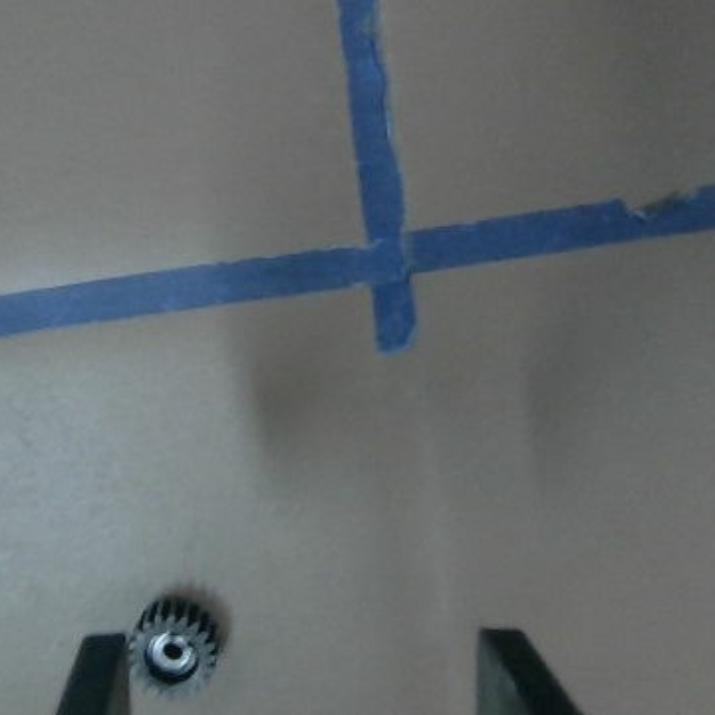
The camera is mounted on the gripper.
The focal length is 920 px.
[request] Checking alignment with the smaller black gear at (177,634): does the arm go left or right?
(A) right (B) left
[reply] (B) left
[request] Would the smaller black gear at (177,634) remain out ahead of the end effector after it moves 2.6 centimeters forward?
(A) Yes (B) No
[reply] (A) Yes
